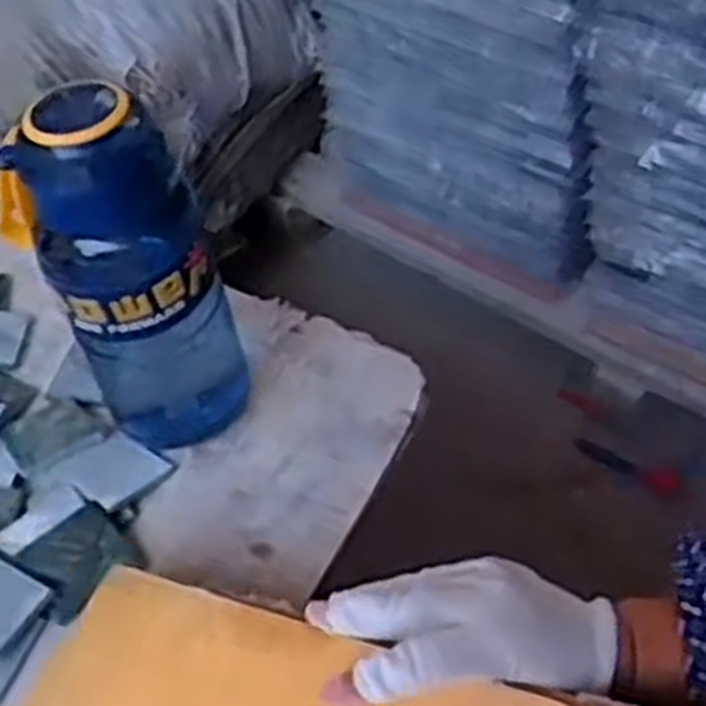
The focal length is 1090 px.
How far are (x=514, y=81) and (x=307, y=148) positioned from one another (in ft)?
1.568

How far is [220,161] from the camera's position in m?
1.350

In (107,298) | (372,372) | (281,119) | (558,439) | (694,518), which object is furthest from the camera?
(281,119)

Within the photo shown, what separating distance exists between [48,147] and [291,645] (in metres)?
0.257

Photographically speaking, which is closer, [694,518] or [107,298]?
[107,298]

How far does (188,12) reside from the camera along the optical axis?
4.217 ft

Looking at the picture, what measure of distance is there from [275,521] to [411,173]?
754 mm

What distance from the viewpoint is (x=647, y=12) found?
0.915 metres

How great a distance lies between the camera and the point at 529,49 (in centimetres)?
105.4

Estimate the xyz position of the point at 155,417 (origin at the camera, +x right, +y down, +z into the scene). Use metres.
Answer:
(-0.119, 0.037, 0.680)

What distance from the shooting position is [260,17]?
137.5 cm

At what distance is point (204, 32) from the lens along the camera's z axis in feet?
4.229

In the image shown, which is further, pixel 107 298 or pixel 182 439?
pixel 182 439

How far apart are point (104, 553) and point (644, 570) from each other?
26.11 inches

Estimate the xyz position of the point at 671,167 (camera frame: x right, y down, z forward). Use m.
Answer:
(0.303, -0.176, 1.007)

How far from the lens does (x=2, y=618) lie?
60.5cm

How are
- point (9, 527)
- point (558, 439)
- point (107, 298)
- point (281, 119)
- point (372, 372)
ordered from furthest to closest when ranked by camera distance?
point (281, 119)
point (558, 439)
point (372, 372)
point (9, 527)
point (107, 298)

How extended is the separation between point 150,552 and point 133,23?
2.608ft

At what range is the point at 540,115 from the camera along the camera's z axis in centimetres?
109.8

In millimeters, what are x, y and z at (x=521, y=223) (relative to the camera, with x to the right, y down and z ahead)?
(194, -149, 1236)

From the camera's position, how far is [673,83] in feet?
3.080

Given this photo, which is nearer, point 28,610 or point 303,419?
point 28,610

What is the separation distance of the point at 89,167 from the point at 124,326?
3.79 inches
